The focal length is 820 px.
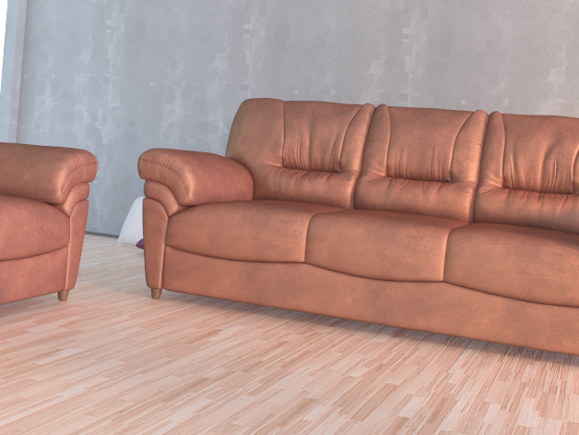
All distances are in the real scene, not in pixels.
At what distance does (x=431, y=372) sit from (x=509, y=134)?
1.44m

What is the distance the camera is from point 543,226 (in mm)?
3537

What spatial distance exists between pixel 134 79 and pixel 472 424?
13.0ft

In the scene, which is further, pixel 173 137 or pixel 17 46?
pixel 17 46

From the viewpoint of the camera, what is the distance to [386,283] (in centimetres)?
319

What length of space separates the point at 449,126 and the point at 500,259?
1.00 m

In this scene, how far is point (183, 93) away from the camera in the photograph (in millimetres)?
5419

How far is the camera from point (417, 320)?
315 cm

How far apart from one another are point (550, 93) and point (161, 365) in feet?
9.86

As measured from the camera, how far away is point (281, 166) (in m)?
4.10

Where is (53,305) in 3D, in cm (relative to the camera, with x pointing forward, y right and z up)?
(328, -94, -35)

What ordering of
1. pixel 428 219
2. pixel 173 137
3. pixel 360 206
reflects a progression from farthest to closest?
pixel 173 137
pixel 360 206
pixel 428 219

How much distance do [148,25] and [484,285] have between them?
3349 millimetres

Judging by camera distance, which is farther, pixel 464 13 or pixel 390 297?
pixel 464 13

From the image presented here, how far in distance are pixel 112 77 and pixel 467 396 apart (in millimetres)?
3885

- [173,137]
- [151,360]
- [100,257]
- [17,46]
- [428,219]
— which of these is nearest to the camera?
[151,360]

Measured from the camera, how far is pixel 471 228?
317 centimetres

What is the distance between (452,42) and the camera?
188 inches

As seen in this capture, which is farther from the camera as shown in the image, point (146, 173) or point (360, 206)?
point (360, 206)

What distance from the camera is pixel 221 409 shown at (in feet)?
7.12

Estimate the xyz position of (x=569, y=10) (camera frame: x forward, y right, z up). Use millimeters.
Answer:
(4534, 1574, 1161)

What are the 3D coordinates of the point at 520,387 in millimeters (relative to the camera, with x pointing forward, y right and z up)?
(2651, 739, -541)

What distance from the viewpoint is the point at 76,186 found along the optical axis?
131 inches
